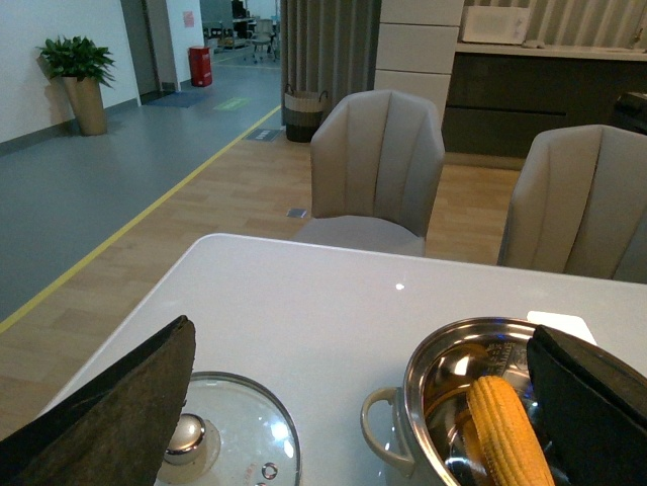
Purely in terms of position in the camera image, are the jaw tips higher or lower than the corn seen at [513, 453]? Higher
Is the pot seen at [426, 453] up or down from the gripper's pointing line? Down
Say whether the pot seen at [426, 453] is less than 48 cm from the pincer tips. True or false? True
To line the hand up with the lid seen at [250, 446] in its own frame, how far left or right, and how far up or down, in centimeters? 9.0 cm to the left; 34.5 cm down
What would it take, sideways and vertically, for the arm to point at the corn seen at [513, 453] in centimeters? 14.0 cm to the right; 22.4 cm down
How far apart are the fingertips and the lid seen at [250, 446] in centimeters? 41.0 cm
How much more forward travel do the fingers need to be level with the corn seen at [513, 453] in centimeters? 11.4 cm
